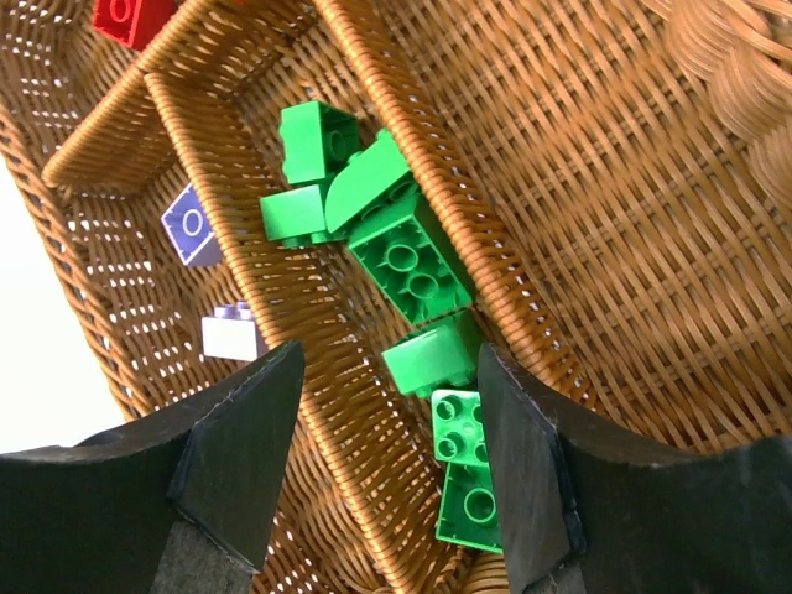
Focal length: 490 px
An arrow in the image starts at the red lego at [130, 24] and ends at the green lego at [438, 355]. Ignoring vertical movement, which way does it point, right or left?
right
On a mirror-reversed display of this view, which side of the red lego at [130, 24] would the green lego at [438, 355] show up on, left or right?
left
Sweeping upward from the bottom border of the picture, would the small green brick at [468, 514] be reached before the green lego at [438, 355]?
yes
